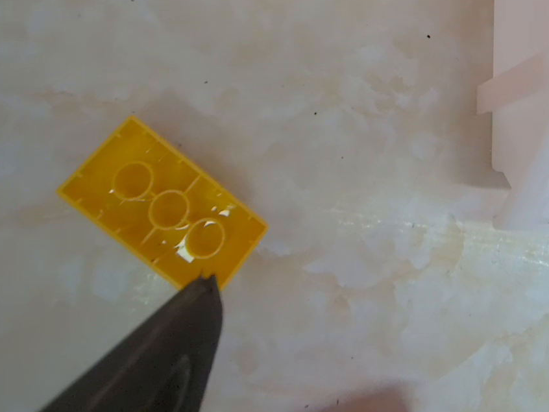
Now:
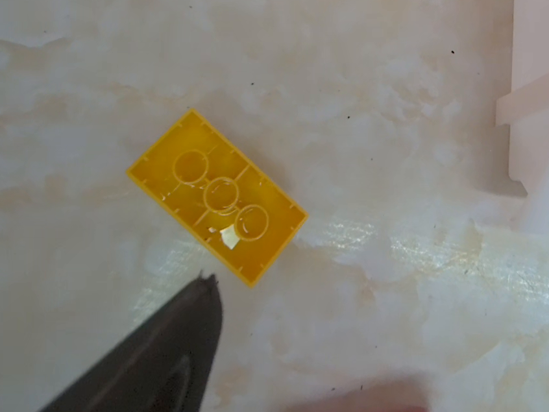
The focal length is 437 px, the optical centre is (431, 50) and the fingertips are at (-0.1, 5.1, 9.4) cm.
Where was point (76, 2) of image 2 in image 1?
out of view
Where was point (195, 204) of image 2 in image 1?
[140, 222]
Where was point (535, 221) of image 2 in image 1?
[520, 217]
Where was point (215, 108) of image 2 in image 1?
[164, 111]
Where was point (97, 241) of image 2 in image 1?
[34, 266]
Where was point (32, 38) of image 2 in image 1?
out of view
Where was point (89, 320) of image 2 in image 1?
[32, 354]
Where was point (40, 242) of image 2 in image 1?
out of view
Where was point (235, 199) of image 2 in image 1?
[186, 213]
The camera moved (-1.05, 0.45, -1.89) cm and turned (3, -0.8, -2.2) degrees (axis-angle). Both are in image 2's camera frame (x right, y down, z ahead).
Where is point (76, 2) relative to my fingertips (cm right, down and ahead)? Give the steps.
Match in image 1: out of view, so can't triangulate
Depth ≈ 19.8 cm
Right of the camera ≈ -16.1 cm
Down from the camera ≈ -2.0 cm
From the fingertips = (right, down, depth) − fingertips = (-16.1, -2.0, 19.8) − (-0.1, 5.1, 9.4) = (-16.0, -7.1, 10.4) cm
Between the fingers? no
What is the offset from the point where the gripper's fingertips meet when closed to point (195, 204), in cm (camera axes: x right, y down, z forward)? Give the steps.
Match in image 1: (140, 222)
Lens distortion: small
Without the rotation = (140, 222) rotated by (-3, 0.8, 2.2) degrees = (136, 236)
Parallax in x = 136 − 195 = -59 px
Pixels from centre = 136 − 431 = -295 px
Depth = (focal length × move right − pixels from centre × move ahead) / parallax = (437 × (-1.05) − (-295) × (-1.89)) / (-59) = (-458.85 − 557.55) / (-59) = -1016.4 / (-59) = 17.2 cm
Right of the camera ≈ -9.2 cm
Down from the camera ≈ 5.7 cm
From the fingertips = (right, down, depth) − fingertips = (-9.2, 5.7, 17.2) − (-0.1, 5.1, 9.4) = (-9.1, 0.6, 7.8) cm
Between the fingers? no
